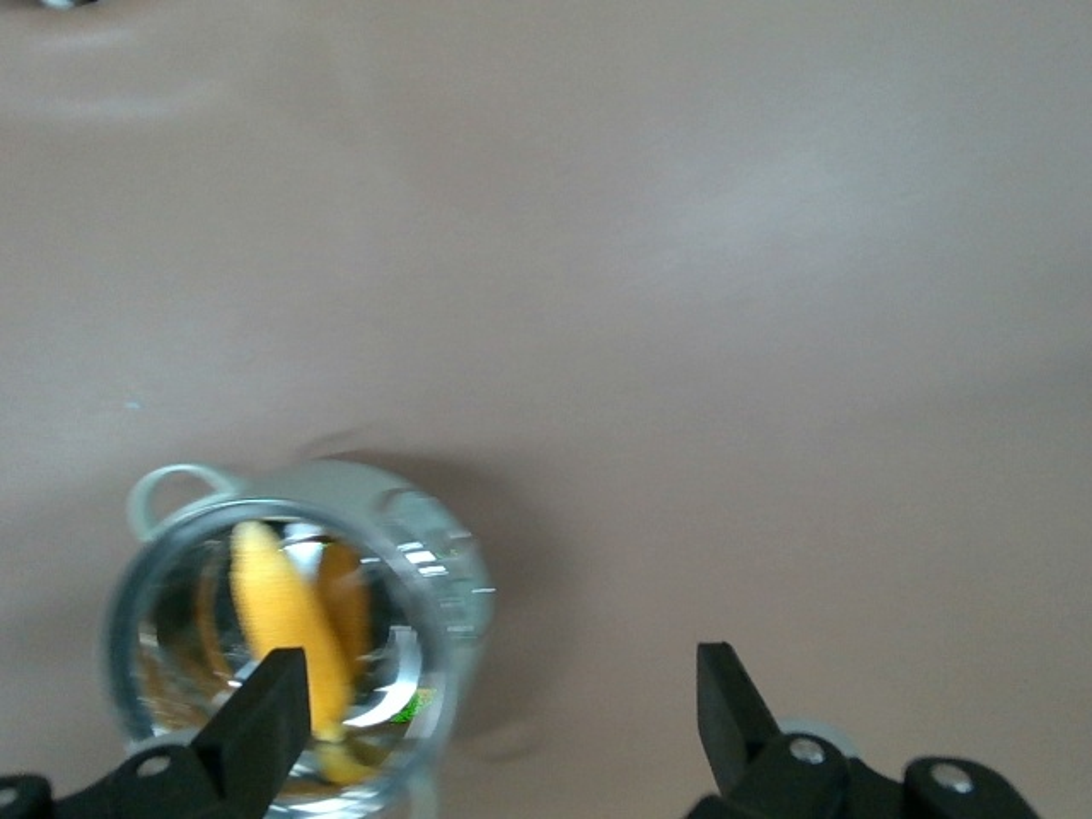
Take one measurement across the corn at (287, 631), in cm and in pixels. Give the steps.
Physical size ≈ 16.0 cm
Endpoints: (237, 525), (338, 738)
Size in the image = √((338 − 237)² + (738 − 525)²) = 236 px
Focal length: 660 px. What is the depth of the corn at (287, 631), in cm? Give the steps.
Depth = focal length × physical size / size in the image = 660 × 16.0 / 236 = 44.7 cm
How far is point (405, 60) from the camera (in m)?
0.516
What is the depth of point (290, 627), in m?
0.433
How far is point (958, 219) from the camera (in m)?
0.502
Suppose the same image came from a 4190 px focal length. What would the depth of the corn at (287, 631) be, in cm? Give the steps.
Depth = focal length × physical size / size in the image = 4190 × 16.0 / 236 = 284.1 cm
